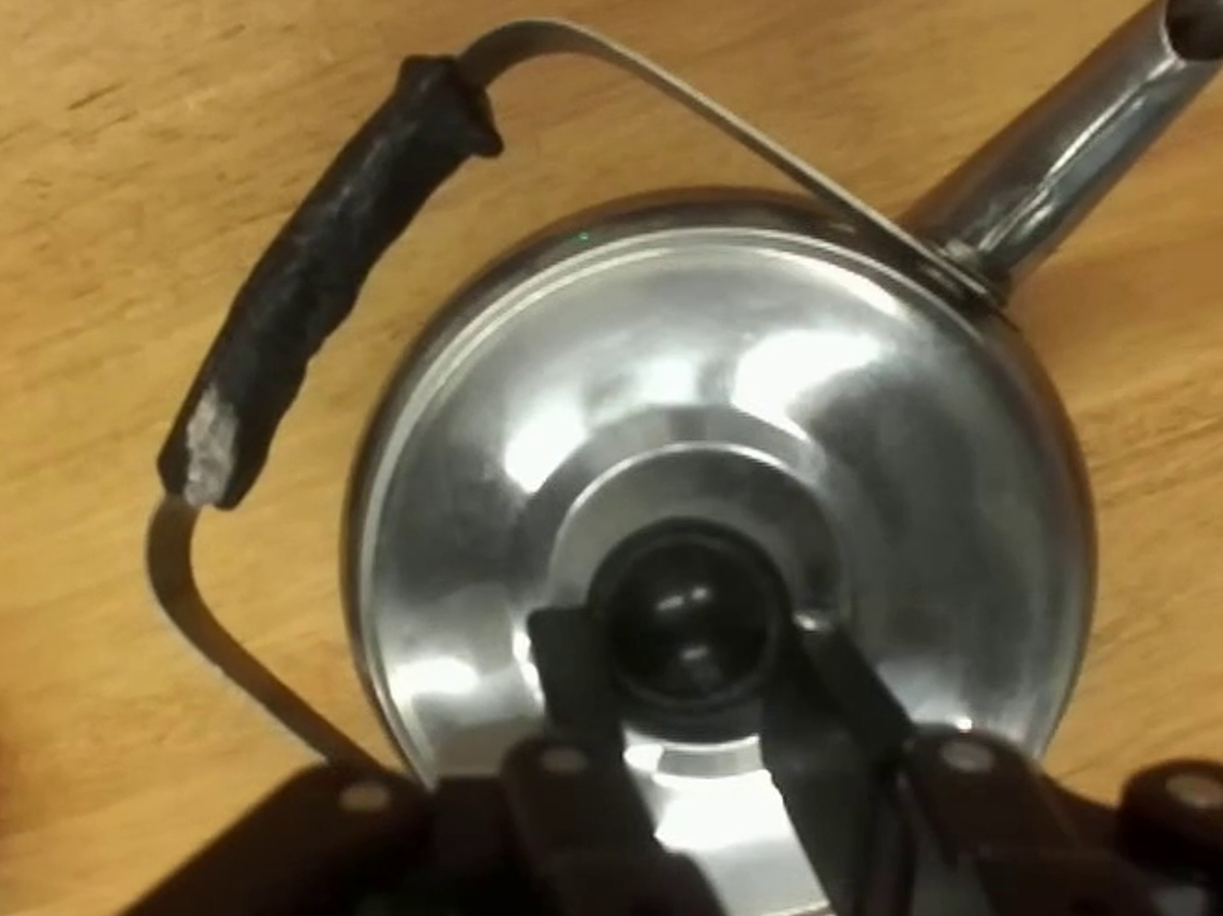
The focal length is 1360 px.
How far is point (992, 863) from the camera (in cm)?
10.8
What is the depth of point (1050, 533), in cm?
17.0
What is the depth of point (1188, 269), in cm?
24.0
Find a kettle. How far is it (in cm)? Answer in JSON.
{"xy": [729, 382], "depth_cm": 17.2}
